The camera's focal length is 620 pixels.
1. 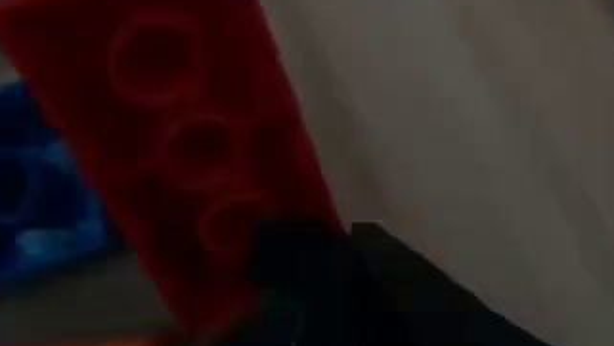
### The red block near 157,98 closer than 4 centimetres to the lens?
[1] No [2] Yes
1

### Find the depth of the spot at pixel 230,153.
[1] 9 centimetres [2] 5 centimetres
1

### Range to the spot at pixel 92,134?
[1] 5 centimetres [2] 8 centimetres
2

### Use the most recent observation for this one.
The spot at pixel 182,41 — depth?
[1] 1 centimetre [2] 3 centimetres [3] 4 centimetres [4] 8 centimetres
4

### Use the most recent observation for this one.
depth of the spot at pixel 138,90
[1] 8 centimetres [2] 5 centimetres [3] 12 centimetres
1

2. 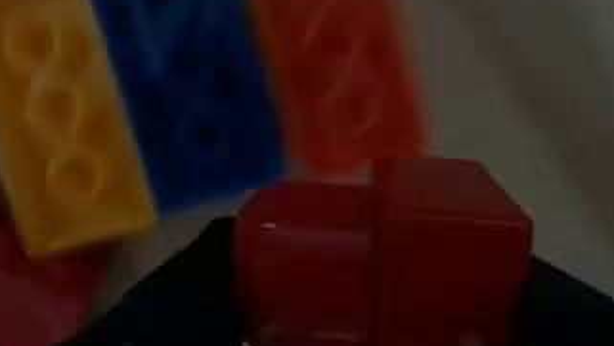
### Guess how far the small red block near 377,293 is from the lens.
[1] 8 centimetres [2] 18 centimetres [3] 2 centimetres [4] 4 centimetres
1

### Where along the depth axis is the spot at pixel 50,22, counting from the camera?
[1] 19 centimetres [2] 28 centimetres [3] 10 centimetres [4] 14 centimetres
4

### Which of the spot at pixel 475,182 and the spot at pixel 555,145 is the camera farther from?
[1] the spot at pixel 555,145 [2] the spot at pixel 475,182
1

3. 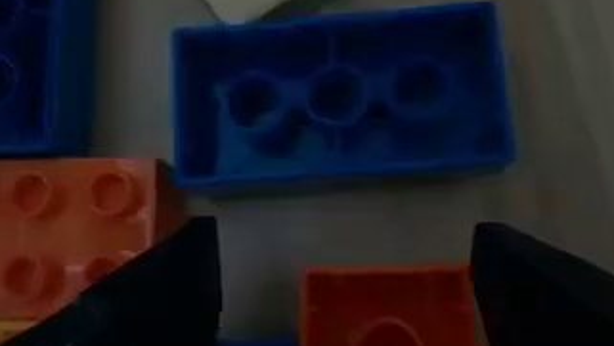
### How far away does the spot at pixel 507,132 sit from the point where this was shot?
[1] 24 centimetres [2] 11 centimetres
2

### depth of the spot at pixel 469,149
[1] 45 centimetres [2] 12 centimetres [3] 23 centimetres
2

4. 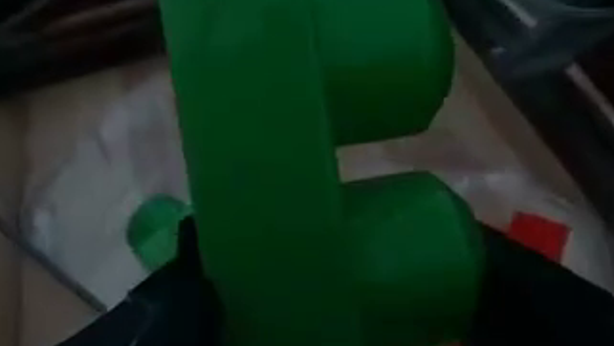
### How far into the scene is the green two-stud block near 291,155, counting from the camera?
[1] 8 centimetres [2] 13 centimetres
1

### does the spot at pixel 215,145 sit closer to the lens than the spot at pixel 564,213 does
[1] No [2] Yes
2

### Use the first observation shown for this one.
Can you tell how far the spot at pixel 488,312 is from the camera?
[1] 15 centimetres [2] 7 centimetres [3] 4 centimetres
2

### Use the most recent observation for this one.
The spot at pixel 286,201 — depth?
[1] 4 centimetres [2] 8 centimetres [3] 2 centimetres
2

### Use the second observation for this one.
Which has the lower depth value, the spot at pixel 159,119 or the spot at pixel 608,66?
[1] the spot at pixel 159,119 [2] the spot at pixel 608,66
1

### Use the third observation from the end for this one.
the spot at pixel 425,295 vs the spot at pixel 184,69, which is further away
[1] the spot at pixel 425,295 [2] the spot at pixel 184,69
2

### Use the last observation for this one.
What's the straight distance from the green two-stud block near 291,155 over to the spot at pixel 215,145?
1 centimetre

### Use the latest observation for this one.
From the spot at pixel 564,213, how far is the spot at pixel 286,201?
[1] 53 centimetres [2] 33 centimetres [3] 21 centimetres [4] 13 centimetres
3

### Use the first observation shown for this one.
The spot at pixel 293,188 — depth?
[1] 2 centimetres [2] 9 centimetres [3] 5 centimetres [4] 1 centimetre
2

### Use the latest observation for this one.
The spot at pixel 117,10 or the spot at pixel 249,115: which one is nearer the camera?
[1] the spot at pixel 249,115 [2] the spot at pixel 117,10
1

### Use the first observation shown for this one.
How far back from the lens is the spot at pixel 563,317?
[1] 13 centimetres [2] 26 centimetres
1

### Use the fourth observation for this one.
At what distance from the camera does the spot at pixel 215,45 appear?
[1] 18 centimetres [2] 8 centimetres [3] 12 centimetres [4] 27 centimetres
2

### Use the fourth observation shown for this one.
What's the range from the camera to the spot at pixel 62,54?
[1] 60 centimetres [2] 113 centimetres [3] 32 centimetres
3

